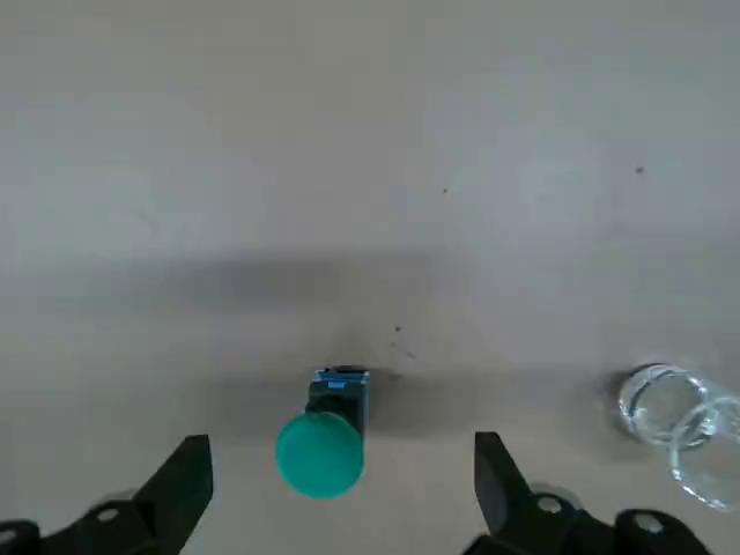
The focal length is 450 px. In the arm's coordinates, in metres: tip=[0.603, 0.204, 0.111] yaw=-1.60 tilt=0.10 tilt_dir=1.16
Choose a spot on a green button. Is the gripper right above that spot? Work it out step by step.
Green button: at (322, 454)
Where the gripper would land: (374, 359)
Gap right in the image: about -0.015 m
Gap up in the image: about -0.020 m
Image right, in the arm's axes = (cos(yaw), sin(yaw)) = (cos(-1.60), sin(-1.60)) = (-0.029, -1.000)
Image up, in the arm's axes = (-sin(yaw), cos(yaw)) = (1.000, -0.029)
Move = gap right * image right + gap up * image up = -0.015 * (-0.029, -1.000) + (-0.020) * (1.000, -0.029) = (-0.020, 0.016) m
Goal = tip + move = (0.603, 0.204) + (-0.020, 0.016) = (0.583, 0.220) m
Length of the move = sqrt((-0.020)^2 + 0.016^2) = 0.026 m
Lined up (within 0.02 m)? 0.026 >= 0.02, so no
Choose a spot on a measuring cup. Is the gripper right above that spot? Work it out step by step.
Measuring cup: at (683, 419)
Where the gripper would land: (374, 359)
Gap right in the image: about 0.172 m
Gap up in the image: about -0.032 m
Image right, in the arm's axes = (cos(yaw), sin(yaw)) = (cos(-1.60), sin(-1.60)) = (-0.029, -1.000)
Image up, in the arm's axes = (-sin(yaw), cos(yaw)) = (1.000, -0.029)
Move = gap right * image right + gap up * image up = 0.172 * (-0.029, -1.000) + (-0.032) * (1.000, -0.029) = (-0.037, -0.171) m
Goal = tip + move = (0.603, 0.204) + (-0.037, -0.171) = (0.566, 0.033) m
Length of the move = sqrt((-0.037)^2 + (-0.171)^2) = 0.175 m
Lined up (within 0.02 m)? 0.175 >= 0.02, so no
